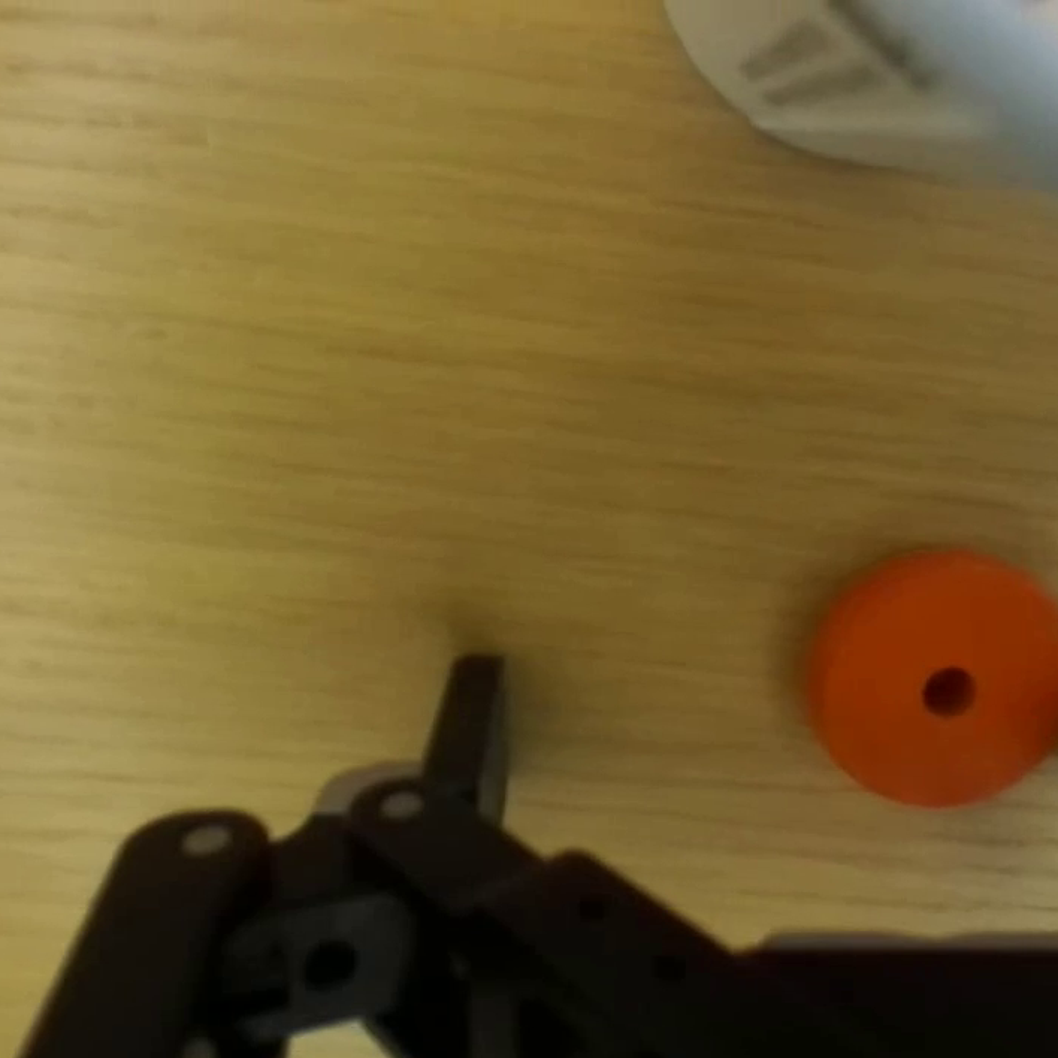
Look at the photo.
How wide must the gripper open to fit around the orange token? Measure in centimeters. 3.6
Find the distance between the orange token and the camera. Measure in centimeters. 14.6
